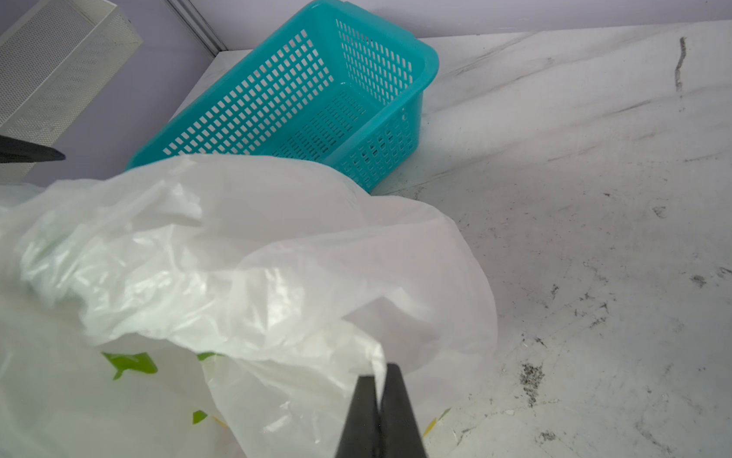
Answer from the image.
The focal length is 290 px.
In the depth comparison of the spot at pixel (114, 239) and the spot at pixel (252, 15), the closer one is the spot at pixel (114, 239).
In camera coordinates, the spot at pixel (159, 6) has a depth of 24.4 inches.
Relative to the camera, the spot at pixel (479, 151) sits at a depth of 12.7 inches.
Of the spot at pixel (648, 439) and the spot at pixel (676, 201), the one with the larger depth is the spot at pixel (676, 201).
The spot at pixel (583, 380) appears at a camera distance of 8.5 inches.
